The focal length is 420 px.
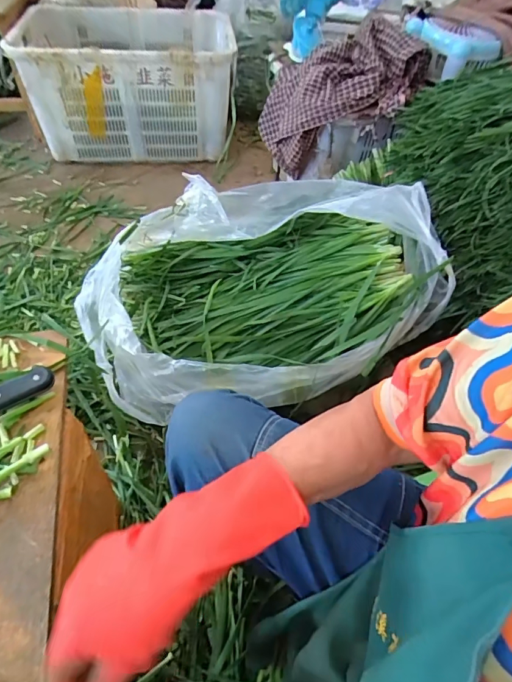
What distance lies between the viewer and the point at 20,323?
94.9 cm

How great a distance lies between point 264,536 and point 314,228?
661 mm

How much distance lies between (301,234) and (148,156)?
2.794 feet

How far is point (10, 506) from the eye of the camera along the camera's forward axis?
40.0cm

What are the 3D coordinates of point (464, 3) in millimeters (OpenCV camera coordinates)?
(558, -905, 1123)

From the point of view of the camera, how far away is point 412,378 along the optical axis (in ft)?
1.02

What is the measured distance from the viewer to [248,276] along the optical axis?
2.466 ft

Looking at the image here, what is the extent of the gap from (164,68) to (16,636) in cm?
135.0

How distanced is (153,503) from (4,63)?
4.234ft

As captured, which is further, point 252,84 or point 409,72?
point 252,84

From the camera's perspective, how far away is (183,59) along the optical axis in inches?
46.72

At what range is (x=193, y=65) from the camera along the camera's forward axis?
1.21 metres

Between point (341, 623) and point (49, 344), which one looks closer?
point (341, 623)

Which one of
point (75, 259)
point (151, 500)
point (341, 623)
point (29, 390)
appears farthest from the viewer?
point (75, 259)

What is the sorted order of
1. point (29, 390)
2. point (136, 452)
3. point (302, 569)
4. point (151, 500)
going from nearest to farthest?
point (302, 569) < point (29, 390) < point (151, 500) < point (136, 452)

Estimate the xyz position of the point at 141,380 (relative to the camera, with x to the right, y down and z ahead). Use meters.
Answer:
(-0.193, 0.067, 0.706)

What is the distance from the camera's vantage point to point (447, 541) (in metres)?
0.25

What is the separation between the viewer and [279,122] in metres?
1.12

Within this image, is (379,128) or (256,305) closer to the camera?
(256,305)

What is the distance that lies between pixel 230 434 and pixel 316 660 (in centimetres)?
20.5

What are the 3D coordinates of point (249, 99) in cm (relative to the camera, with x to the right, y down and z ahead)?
(-2.4, -92.3, 160.1)

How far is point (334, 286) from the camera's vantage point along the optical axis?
2.334 feet

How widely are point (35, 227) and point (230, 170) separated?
65.6 centimetres
